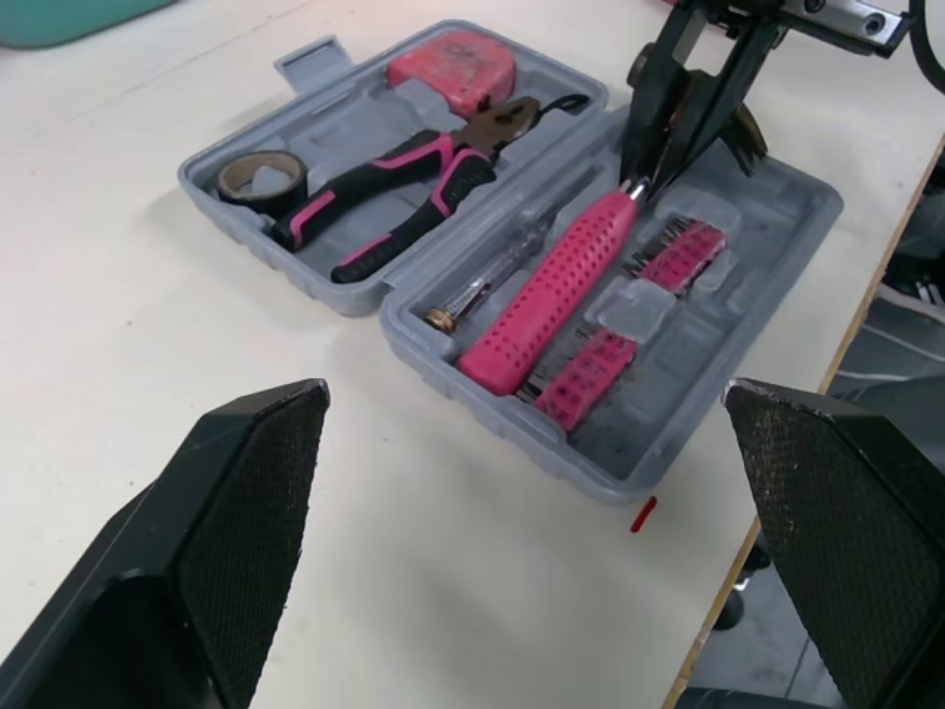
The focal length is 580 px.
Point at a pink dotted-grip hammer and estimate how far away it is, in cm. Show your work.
Position in the image: (504, 355)
Endpoints: (539, 265), (580, 299)
Size in the image = sqrt((580 - 539)^2 + (299 - 265)^2) = 53 px
Real size: about 2.2 cm
Depth = focal length * real size / size in the image = 580 * 2.2 / 53 = 24.1 cm
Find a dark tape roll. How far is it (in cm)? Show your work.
Position in the image: (234, 176)
Endpoints: (216, 184), (306, 184)
Size in the image = 306 - 216 = 90 px
Real size: about 4.2 cm
Depth = focal length * real size / size in the image = 580 * 4.2 / 90 = 27.1 cm
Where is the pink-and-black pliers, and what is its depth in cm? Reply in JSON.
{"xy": [464, 154], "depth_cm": 28.6}
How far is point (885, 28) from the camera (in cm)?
19.4
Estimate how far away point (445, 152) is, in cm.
28.9
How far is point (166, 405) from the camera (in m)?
0.223
